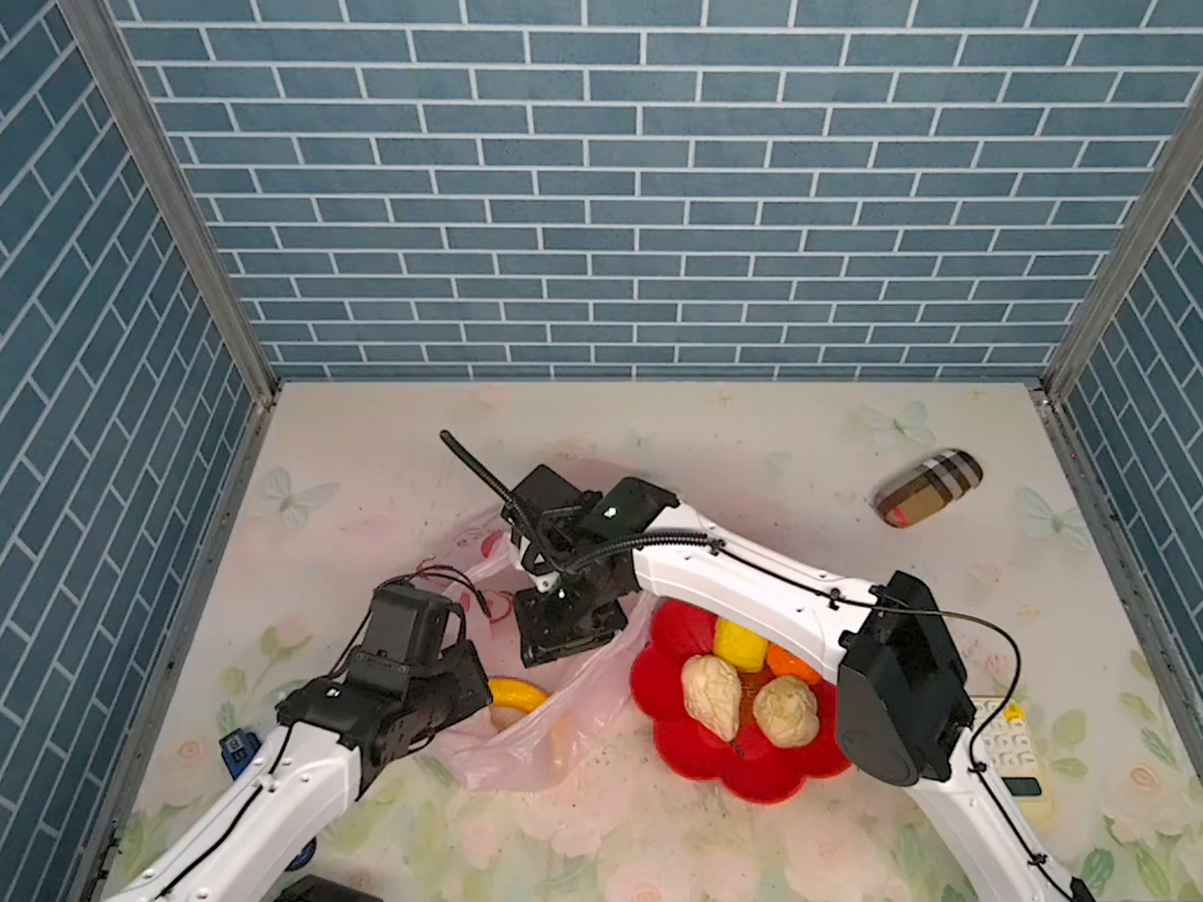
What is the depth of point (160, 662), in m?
0.999
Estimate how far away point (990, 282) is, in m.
1.138
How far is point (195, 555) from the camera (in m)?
1.092
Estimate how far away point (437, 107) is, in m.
0.945
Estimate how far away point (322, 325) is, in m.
1.192
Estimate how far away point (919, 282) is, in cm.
113.5
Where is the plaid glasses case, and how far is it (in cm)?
(948, 474), 109.2 cm
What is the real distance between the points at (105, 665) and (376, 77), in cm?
70.3
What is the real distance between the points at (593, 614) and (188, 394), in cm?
67.0
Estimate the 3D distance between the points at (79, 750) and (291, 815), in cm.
48.9
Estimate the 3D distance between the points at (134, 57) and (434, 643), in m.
0.723
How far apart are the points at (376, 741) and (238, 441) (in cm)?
75.8
